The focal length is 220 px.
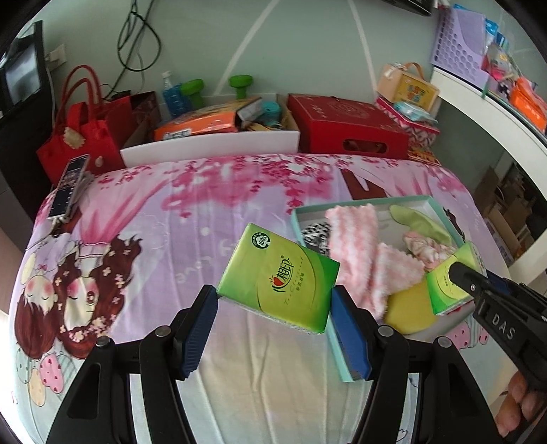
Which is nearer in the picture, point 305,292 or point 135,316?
point 305,292

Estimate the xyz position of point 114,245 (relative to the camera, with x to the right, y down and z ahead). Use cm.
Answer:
(-24.5, 3.3, 26.7)

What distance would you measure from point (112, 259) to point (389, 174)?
21.44 inches

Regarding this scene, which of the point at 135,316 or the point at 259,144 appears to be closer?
the point at 135,316

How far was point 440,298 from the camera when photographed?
147 mm

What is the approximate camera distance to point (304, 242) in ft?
0.854

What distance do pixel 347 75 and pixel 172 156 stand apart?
63.4cm

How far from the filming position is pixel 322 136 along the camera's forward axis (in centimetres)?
50.1

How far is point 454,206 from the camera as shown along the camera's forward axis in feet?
1.238

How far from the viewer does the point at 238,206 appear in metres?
0.337

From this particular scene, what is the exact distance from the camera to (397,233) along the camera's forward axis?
1.038 feet

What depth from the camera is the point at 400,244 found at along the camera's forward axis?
302 mm

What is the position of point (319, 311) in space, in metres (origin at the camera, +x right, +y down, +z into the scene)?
(0.025, 0.049, 0.111)

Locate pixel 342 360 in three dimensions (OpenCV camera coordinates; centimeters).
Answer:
(6.8, 13.5, 17.4)

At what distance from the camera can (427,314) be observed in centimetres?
19.8

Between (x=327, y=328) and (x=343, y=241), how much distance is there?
0.327 ft

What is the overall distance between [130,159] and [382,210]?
1.761 feet

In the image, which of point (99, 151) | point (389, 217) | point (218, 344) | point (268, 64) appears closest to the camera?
point (218, 344)

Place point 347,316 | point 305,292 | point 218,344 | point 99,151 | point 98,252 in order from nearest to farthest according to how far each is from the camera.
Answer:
point 347,316 < point 305,292 < point 218,344 < point 98,252 < point 99,151

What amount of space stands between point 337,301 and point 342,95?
30.90 inches

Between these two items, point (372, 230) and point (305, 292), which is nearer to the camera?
point (305, 292)

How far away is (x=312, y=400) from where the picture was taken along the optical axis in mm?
164

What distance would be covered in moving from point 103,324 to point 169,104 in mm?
629
